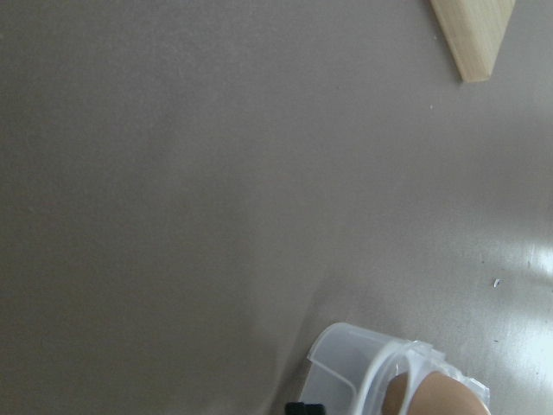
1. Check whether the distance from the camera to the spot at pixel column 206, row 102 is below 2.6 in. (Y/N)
N.
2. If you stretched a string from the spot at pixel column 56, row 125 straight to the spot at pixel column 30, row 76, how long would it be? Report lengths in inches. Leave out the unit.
0.5
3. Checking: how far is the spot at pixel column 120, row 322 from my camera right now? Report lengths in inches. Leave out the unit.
4.6
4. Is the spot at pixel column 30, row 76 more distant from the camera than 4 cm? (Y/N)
Y.
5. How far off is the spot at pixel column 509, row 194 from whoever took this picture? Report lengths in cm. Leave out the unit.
37.6
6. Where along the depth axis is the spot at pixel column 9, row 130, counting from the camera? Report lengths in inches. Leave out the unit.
3.7
